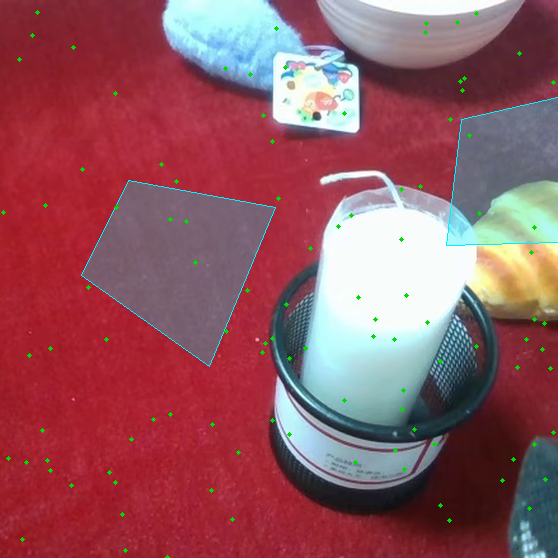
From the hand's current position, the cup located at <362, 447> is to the right.
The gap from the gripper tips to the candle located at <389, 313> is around 152 mm.
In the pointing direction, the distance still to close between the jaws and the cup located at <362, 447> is 153 mm.
